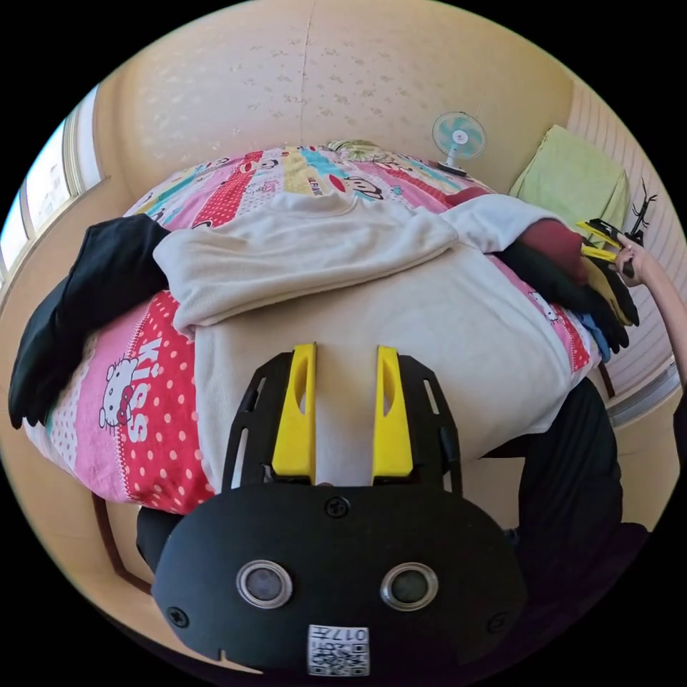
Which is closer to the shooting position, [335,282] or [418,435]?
[418,435]

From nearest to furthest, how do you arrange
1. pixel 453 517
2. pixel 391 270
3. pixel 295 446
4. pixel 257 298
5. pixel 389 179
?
pixel 453 517 → pixel 295 446 → pixel 257 298 → pixel 391 270 → pixel 389 179

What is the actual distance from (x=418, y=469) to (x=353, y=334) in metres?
0.130

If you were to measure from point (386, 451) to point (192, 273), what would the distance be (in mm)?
205

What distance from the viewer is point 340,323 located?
0.182 metres

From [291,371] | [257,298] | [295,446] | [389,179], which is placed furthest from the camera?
[389,179]

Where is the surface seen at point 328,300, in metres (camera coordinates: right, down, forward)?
(-0.017, -0.048, 0.193)

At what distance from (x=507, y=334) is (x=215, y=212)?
1.859 ft

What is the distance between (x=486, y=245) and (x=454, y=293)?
23.9 cm

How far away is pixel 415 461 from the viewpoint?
0.064 meters

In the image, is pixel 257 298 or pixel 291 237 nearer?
pixel 257 298

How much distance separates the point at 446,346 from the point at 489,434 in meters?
0.093

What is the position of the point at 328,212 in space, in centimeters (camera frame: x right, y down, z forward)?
(-3.0, -23.7, 29.8)

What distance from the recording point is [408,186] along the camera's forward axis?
51.1 centimetres

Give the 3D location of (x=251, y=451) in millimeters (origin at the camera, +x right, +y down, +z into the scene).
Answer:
(-35, 38, 65)

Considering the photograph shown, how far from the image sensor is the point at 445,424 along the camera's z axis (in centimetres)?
7.6

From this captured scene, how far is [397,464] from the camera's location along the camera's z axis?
0.063 m

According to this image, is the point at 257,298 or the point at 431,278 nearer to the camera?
the point at 257,298

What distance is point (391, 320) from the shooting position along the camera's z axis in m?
0.190

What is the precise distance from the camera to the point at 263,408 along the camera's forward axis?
0.081 m

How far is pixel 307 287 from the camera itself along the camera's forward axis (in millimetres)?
171

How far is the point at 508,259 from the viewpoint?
0.318 m

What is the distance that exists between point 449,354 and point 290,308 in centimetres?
15.6
